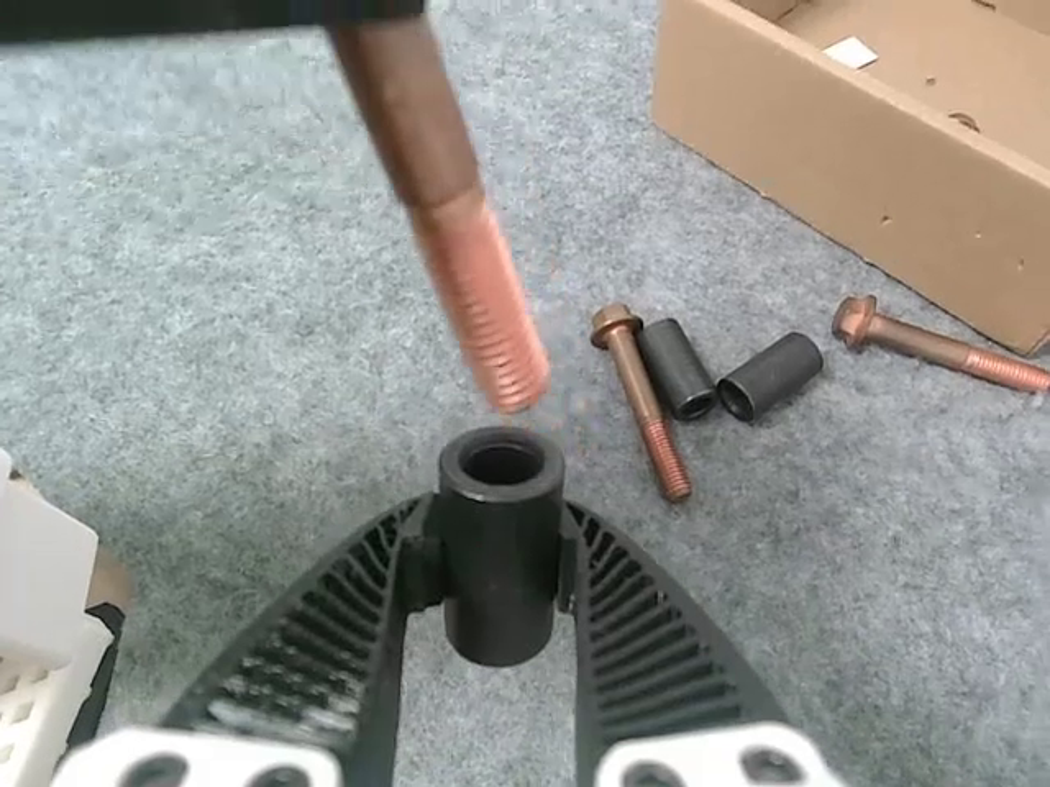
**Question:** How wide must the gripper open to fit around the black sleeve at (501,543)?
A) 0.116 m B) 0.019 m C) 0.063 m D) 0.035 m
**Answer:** B) 0.019 m

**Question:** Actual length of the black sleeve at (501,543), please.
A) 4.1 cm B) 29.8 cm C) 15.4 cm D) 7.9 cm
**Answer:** A) 4.1 cm

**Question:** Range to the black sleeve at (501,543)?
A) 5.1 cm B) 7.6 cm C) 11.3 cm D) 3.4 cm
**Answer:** C) 11.3 cm

